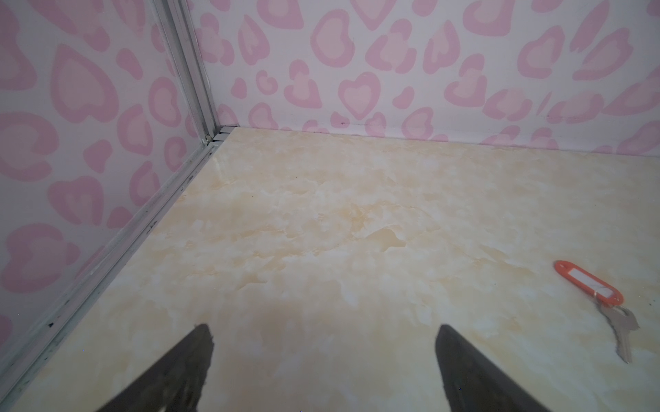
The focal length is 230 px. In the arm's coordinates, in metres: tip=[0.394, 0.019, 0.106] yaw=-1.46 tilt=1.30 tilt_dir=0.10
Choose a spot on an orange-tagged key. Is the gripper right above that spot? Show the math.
Orange-tagged key: at (585, 281)
Going straight down, the gripper lands at: (315, 398)
Error right in the image ≈ 0.258 m
Error up in the image ≈ 0.080 m
Image right, in the arm's axes = (cos(yaw), sin(yaw)) = (cos(-1.46), sin(-1.46)) = (0.111, -0.994)
Image up, in the arm's axes = (-sin(yaw), cos(yaw)) = (0.994, 0.111)
Move = error right · image right + error up · image up = 0.258 · (0.111, -0.994) + 0.080 · (0.994, 0.111) = (0.108, -0.248) m
Target = tip + move = (0.394, 0.019) + (0.108, -0.248) = (0.502, -0.229) m
Length of the move = √(0.108² + (-0.248)²) = 0.270 m
Lined up (within 0.02 m)? 0.270 ≥ 0.02, so no
